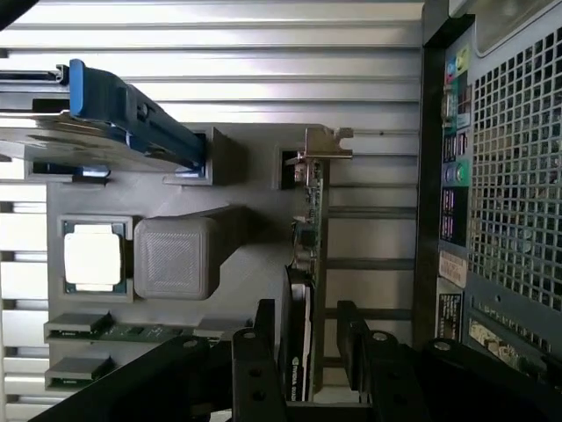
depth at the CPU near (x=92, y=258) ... 25.2 centimetres
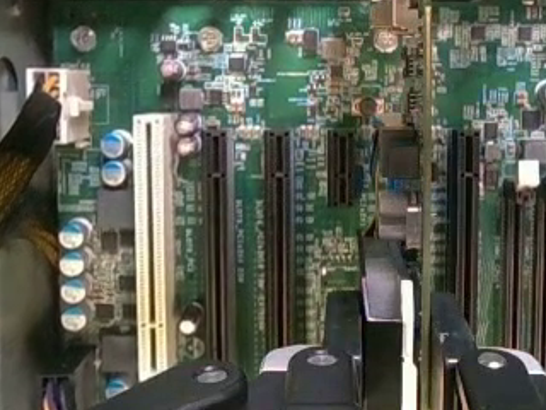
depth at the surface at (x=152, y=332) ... 22.8 centimetres
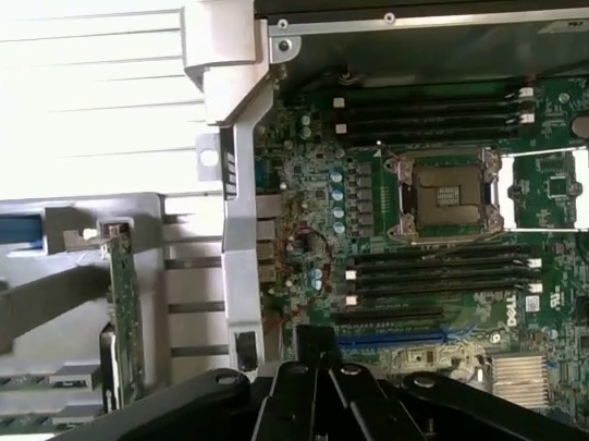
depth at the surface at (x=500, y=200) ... 34.8 centimetres
